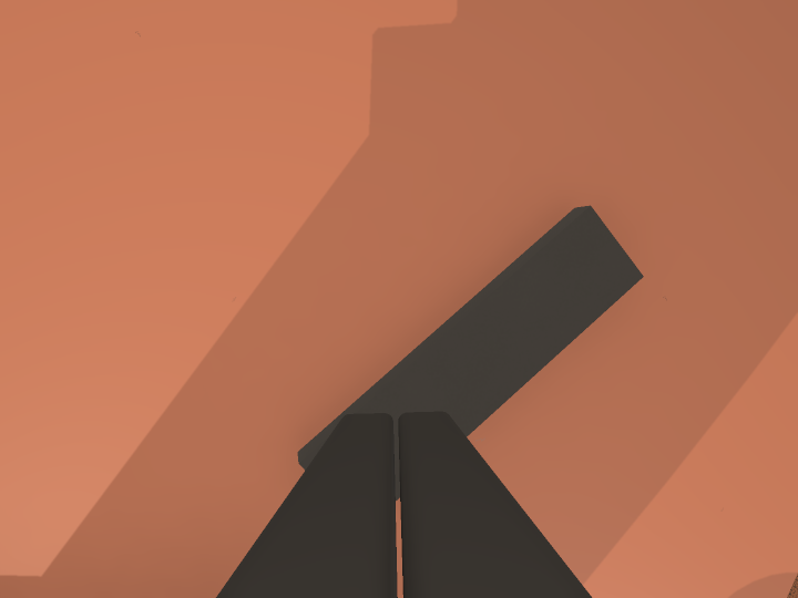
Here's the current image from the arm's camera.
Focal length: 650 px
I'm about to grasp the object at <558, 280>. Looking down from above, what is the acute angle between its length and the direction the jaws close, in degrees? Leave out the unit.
39
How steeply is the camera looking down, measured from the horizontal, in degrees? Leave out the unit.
79
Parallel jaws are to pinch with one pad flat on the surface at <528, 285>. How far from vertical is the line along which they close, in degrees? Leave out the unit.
0
